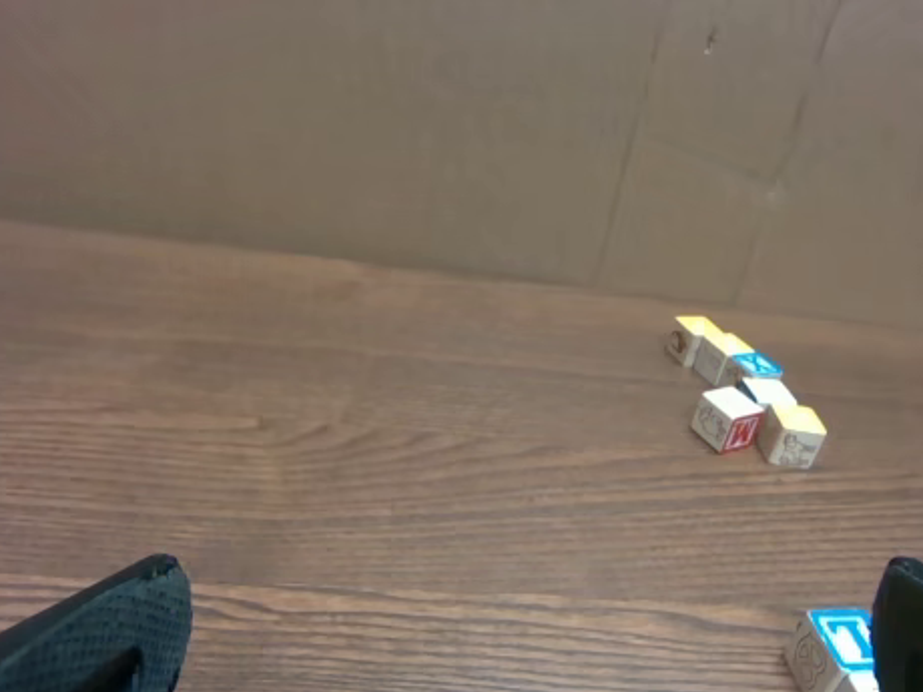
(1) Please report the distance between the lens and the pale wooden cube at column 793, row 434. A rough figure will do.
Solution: 16 in
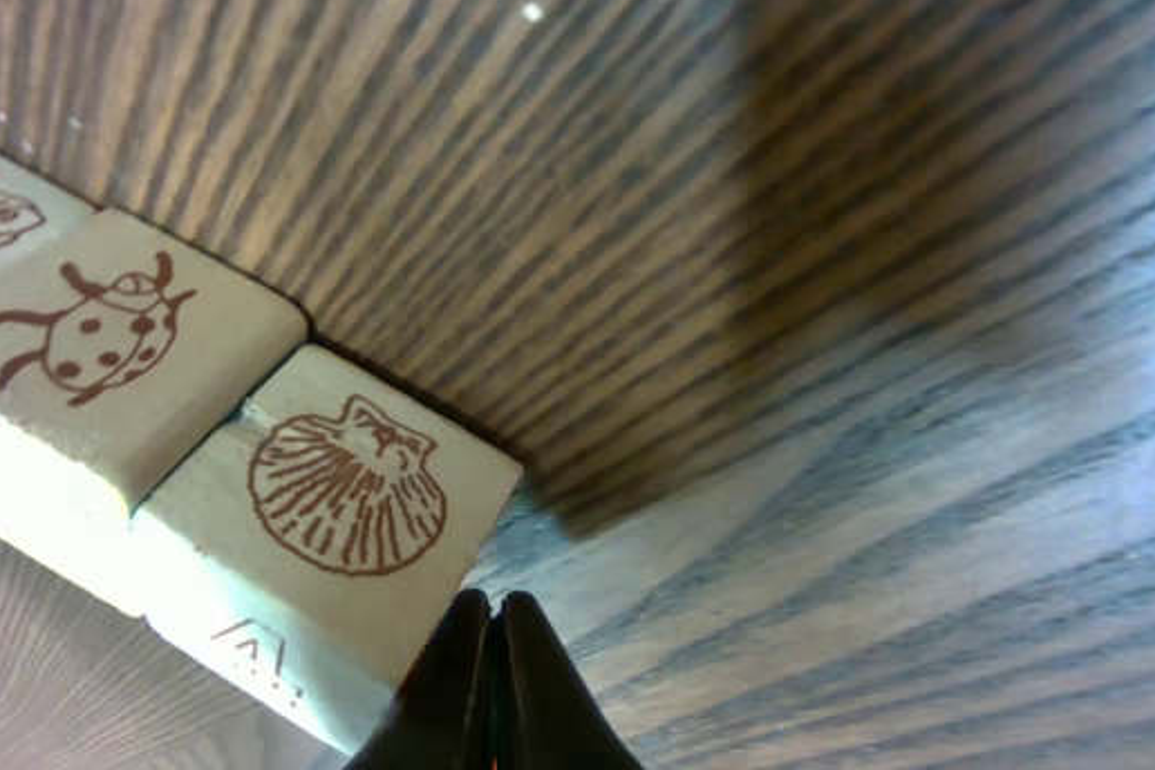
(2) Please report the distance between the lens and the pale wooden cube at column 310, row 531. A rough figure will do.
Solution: 3 in
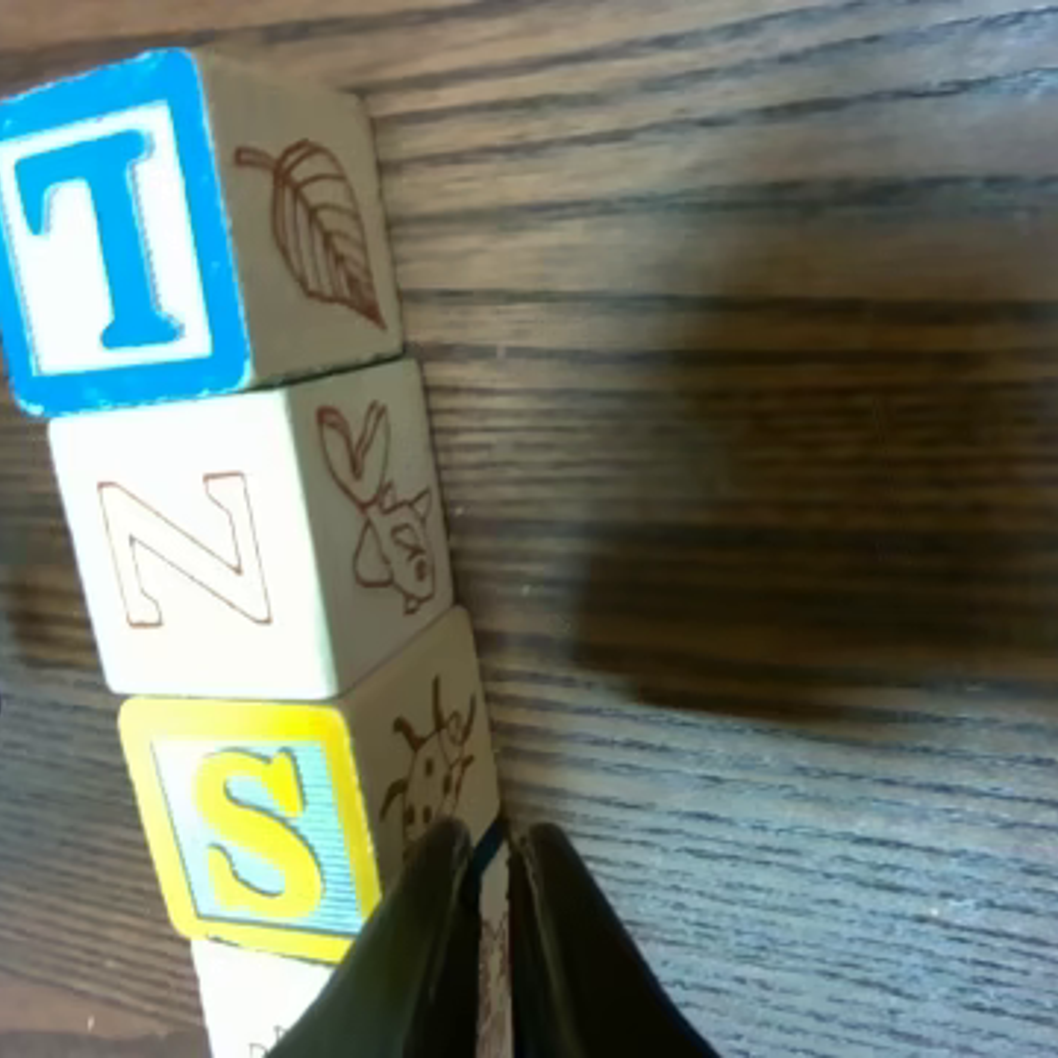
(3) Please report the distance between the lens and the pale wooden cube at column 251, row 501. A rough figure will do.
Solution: 4 in
